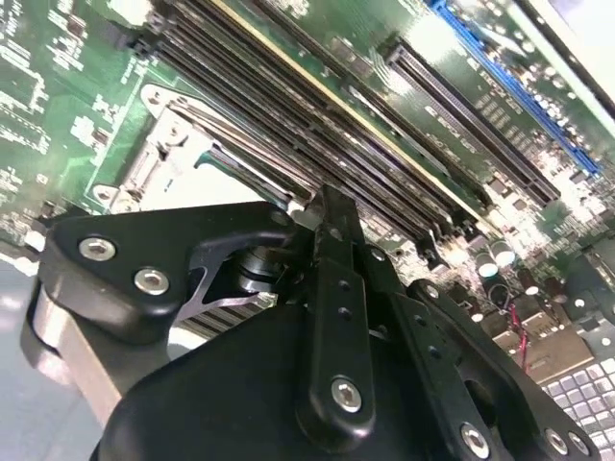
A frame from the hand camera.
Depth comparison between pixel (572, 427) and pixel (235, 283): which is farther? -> Pixel (235, 283).
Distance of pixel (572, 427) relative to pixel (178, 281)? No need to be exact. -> Roughly 9 cm.
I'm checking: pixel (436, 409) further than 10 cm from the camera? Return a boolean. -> False
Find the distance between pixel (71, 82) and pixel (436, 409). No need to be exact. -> Roughly 16 cm.
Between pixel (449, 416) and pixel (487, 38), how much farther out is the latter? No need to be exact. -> Roughly 3 cm.
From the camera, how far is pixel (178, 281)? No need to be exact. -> Roughly 7 cm.
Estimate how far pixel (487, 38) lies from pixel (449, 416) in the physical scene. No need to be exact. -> Roughly 9 cm.
